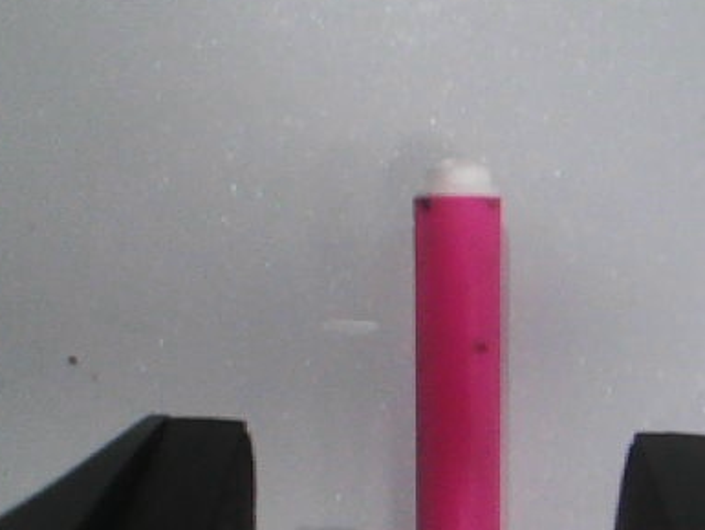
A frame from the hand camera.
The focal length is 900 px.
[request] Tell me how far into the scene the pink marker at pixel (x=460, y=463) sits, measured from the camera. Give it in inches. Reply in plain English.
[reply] From the viewpoint of this photo, the pink marker at pixel (x=460, y=463) is 6.3 in away.
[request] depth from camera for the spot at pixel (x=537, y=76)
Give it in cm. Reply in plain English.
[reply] The camera sees the spot at pixel (x=537, y=76) at a depth of 16.8 cm.
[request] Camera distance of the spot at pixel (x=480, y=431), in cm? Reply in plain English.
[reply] In camera coordinates, the spot at pixel (x=480, y=431) has a depth of 16.0 cm.
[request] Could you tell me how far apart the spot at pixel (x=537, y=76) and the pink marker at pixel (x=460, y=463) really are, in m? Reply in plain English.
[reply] The distance from the spot at pixel (x=537, y=76) to the pink marker at pixel (x=460, y=463) is 0.073 m.
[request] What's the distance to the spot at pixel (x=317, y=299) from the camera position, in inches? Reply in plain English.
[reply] The depth of the spot at pixel (x=317, y=299) is 6.9 in.
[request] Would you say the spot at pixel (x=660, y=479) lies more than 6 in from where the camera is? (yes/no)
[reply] no
